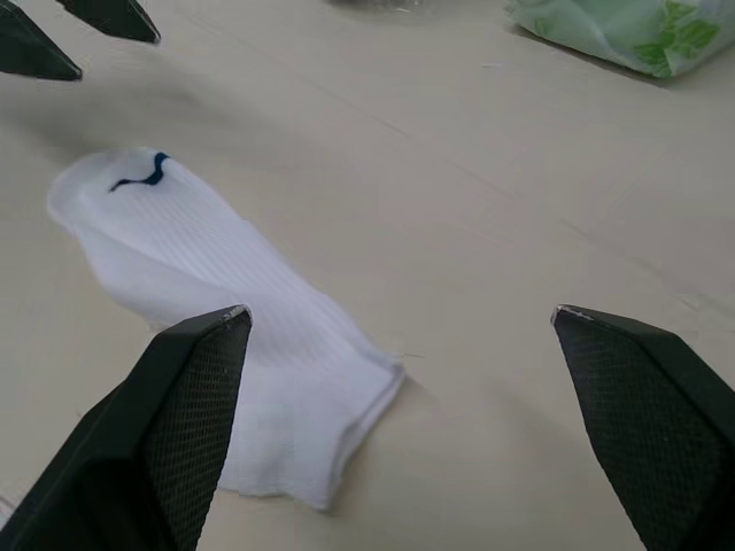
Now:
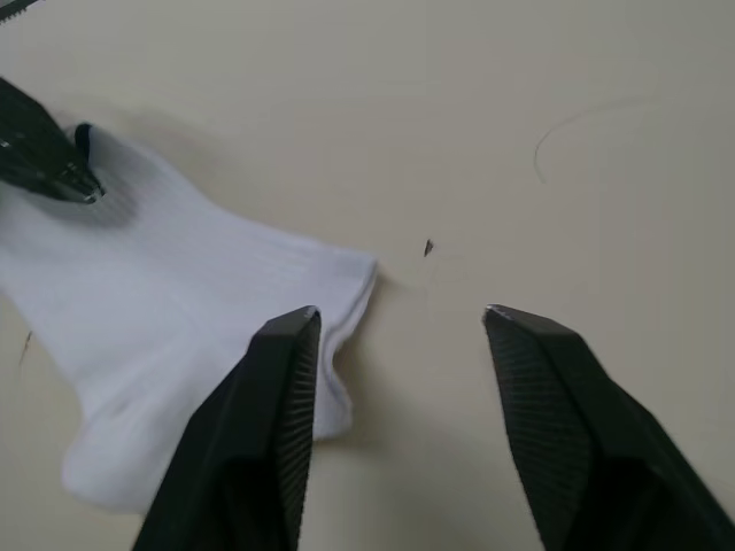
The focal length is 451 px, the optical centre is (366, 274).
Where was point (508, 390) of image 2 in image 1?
on the gripper
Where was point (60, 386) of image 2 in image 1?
out of view
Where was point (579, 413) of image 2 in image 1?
on the gripper
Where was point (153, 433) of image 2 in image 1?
out of view
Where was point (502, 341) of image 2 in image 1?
on the gripper
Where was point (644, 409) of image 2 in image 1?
on the gripper
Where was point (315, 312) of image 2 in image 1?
on the gripper
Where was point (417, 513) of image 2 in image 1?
out of view
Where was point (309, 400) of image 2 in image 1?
on the gripper
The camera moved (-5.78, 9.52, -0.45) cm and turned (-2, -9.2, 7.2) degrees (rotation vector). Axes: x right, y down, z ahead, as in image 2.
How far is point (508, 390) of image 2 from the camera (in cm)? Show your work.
In image 1: it moves with the camera, so can't triangulate
Depth ~ 8.4 cm
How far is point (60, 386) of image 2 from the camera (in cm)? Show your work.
In image 1: out of view, so can't triangulate
Depth ~ 14.9 cm
